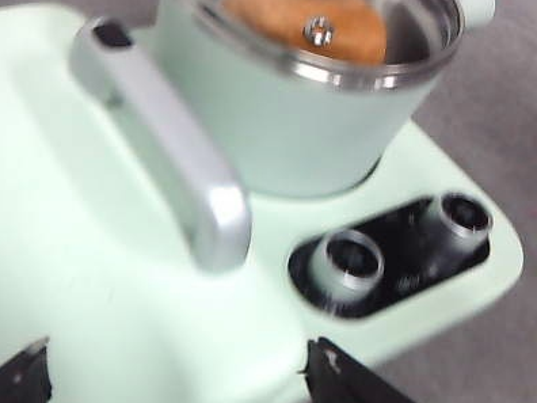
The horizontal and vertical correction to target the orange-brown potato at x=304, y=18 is 0.062 metres to the right and 0.054 metres up.
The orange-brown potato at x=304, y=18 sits 0.310 metres from the camera.
